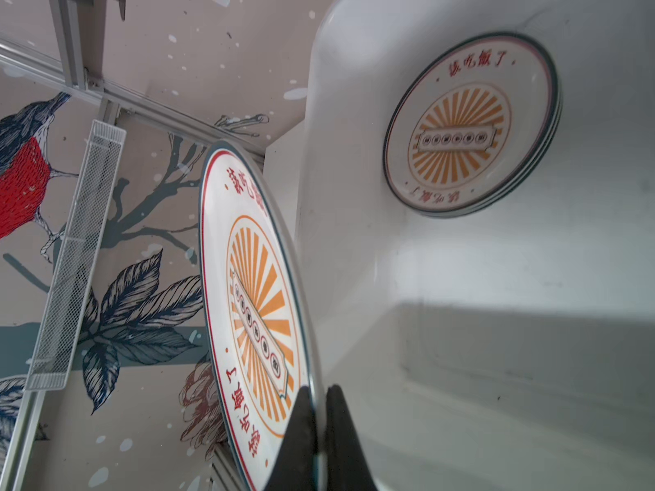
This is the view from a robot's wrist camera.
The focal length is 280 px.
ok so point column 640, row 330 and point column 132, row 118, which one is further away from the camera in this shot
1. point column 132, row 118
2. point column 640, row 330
1. point column 132, row 118
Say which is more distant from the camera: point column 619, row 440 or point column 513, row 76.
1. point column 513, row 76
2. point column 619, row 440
1. point column 513, row 76
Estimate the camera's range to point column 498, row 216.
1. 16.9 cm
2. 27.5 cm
2. 27.5 cm
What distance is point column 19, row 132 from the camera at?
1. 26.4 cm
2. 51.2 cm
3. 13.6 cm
2. 51.2 cm
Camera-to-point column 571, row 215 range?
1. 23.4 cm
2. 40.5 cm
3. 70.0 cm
1. 23.4 cm
